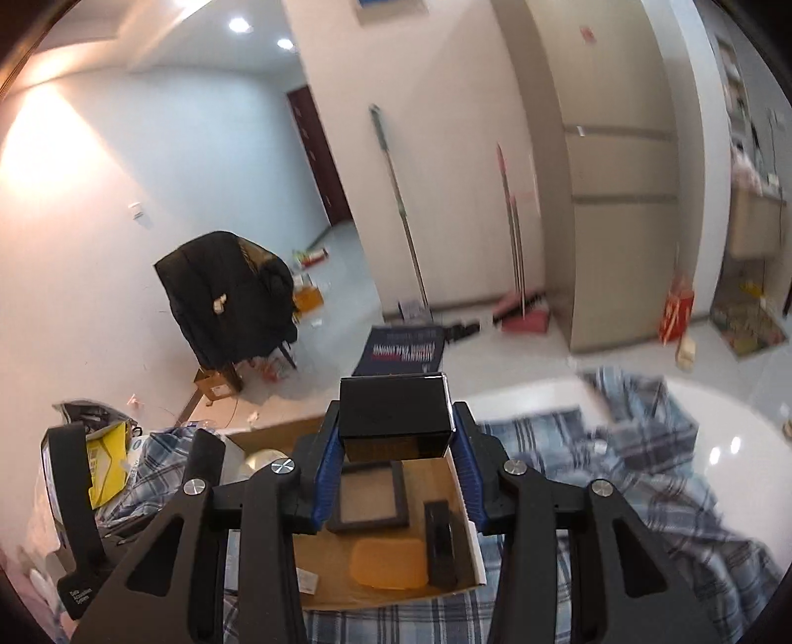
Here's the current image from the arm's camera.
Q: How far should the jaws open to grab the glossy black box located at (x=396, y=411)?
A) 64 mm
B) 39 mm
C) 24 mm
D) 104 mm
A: B
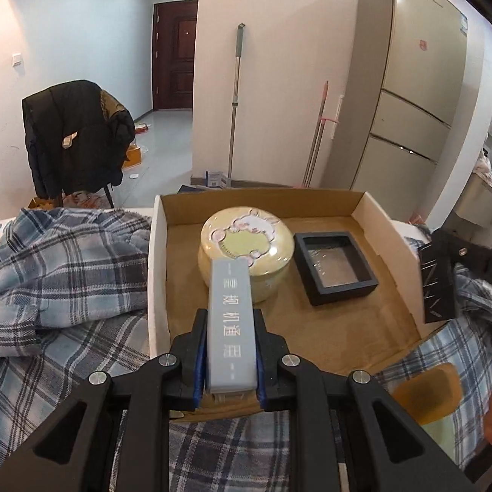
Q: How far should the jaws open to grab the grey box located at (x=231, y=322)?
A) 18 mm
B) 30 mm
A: A
